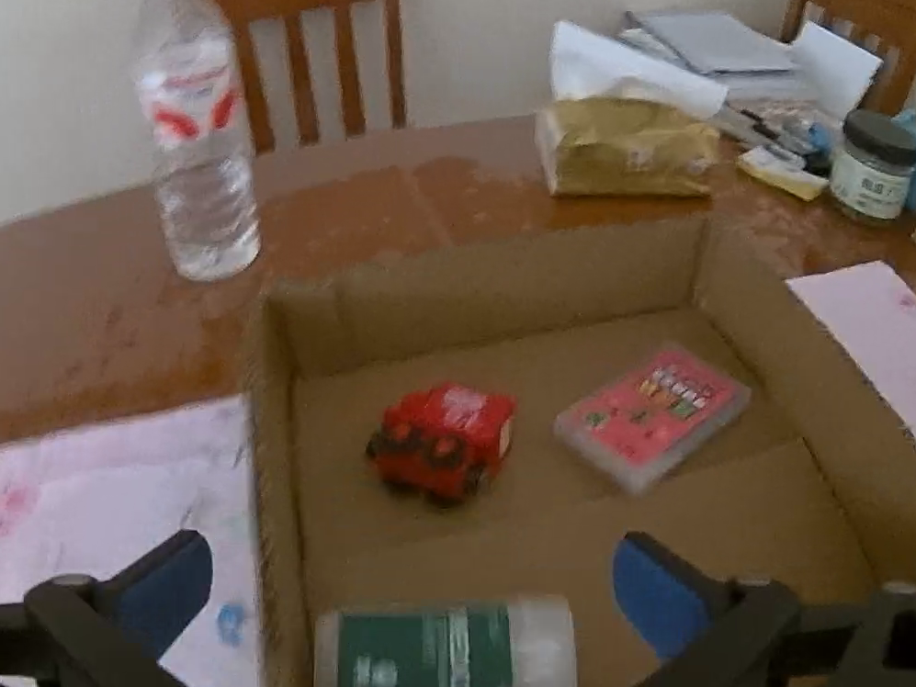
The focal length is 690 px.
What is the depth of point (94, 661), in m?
0.071
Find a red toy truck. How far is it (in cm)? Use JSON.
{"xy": [444, 439], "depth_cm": 28.0}
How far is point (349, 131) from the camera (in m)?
1.140
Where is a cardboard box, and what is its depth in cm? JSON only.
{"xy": [816, 492], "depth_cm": 27.2}
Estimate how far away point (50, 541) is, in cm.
29.2
